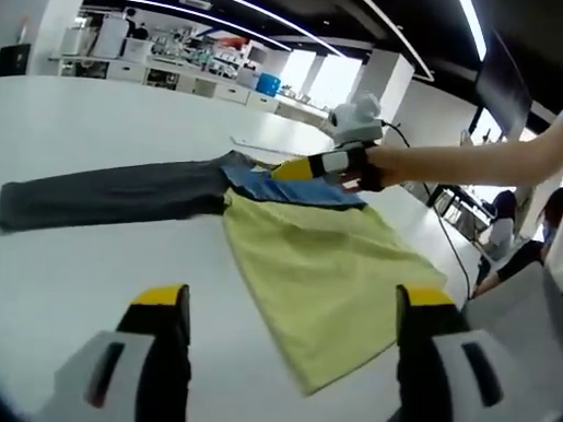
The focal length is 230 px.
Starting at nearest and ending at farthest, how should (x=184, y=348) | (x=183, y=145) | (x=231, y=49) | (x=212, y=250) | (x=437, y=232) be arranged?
(x=184, y=348), (x=212, y=250), (x=183, y=145), (x=437, y=232), (x=231, y=49)

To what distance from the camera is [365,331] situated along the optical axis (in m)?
0.21

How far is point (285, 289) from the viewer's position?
0.735 feet

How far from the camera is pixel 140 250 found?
18.8 centimetres

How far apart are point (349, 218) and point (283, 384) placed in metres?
0.33

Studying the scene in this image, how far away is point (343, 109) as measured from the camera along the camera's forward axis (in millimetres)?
314

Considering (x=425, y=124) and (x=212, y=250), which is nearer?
(x=212, y=250)

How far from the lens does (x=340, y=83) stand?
5.16 metres

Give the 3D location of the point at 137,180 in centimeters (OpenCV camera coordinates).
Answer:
(-19.5, -3.6, 26.4)

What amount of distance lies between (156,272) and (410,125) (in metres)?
5.66

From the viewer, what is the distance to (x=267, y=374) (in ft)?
0.47

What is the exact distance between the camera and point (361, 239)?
347mm

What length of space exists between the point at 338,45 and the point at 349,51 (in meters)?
0.34

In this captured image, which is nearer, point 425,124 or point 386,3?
point 386,3

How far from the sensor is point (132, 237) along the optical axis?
0.641 ft

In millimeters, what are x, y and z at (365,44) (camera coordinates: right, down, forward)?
(1925, -3799, 3997)

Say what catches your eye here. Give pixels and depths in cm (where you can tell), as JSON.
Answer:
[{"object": "dark grey sleeve", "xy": [105, 194], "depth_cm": 21.5}, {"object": "garment", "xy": [313, 268], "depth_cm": 26.2}, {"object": "white bench", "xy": [63, 251]}, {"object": "blue sleeve", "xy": [296, 189], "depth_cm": 42.9}]

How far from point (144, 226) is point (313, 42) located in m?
6.99
